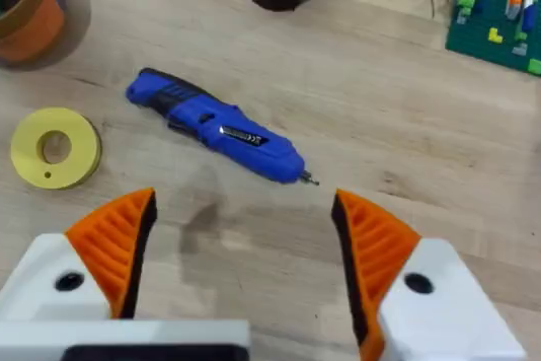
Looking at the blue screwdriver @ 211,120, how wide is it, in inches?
~2.1 in
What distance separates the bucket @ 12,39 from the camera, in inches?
~13.8 in
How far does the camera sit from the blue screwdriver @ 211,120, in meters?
~0.381 m
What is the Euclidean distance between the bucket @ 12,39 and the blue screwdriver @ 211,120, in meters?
~0.203 m
